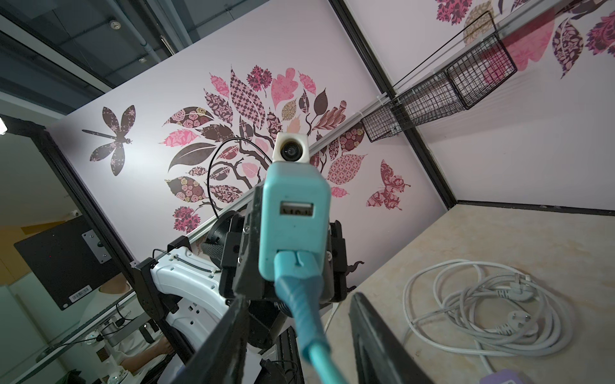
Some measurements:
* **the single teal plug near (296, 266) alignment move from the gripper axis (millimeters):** right: 0, up: 29
